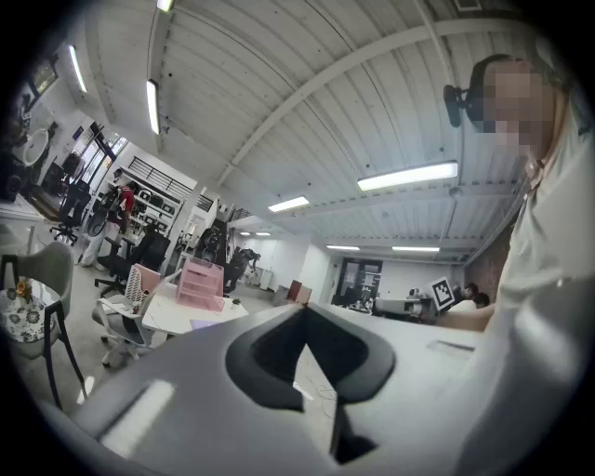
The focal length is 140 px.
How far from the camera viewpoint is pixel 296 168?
7.674 feet

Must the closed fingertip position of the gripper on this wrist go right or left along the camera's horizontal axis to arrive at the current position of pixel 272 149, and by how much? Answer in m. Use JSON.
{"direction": "left", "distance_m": 0.457}

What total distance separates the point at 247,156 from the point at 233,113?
86.2 cm

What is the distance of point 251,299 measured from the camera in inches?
160.87

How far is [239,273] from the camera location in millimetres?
2981

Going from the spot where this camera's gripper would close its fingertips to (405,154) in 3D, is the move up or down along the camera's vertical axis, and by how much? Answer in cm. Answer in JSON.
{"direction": "up", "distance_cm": 110.4}

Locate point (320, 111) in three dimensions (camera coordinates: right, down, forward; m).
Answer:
(0.226, -1.443, 1.282)

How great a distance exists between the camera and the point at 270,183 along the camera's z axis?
3003 millimetres

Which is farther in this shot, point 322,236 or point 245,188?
point 322,236

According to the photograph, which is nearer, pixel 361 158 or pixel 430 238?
pixel 361 158

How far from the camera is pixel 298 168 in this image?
232.0 centimetres

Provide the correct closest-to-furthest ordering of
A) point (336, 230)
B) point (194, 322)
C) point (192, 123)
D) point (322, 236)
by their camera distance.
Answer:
1. point (194, 322)
2. point (192, 123)
3. point (336, 230)
4. point (322, 236)

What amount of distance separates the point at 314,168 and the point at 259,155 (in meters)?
1.005

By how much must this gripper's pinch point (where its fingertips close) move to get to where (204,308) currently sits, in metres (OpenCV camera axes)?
(-0.652, 0.426, 0.658)

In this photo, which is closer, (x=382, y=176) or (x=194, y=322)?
(x=194, y=322)

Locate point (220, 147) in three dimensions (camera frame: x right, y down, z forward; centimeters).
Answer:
(-152.1, -170.6, 219.7)

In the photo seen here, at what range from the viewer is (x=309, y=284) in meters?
4.746

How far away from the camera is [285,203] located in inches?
109.83

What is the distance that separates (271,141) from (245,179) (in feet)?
4.867

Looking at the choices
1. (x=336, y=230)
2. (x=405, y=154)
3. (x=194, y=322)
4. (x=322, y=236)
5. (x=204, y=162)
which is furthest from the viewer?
(x=322, y=236)

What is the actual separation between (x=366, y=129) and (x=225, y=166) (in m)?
2.896

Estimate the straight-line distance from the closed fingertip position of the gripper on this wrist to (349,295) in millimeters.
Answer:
3459

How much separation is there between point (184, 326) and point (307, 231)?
15.223 ft

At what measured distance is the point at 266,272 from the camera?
5238mm

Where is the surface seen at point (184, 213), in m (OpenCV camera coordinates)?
(-3.006, -0.602, 3.002)

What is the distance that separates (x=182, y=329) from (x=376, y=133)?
2.345 metres

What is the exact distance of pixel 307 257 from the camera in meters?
4.707
